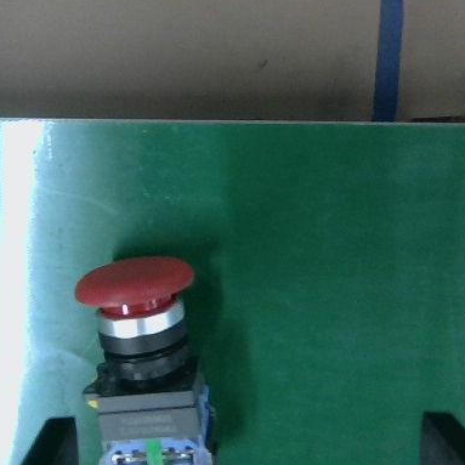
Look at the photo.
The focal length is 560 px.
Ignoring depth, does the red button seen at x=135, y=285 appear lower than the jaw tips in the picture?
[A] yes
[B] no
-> B
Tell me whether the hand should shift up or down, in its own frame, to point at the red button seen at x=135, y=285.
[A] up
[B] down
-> A
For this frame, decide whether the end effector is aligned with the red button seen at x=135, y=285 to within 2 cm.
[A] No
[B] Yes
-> A
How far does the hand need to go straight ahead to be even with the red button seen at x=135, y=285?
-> 1.0 cm
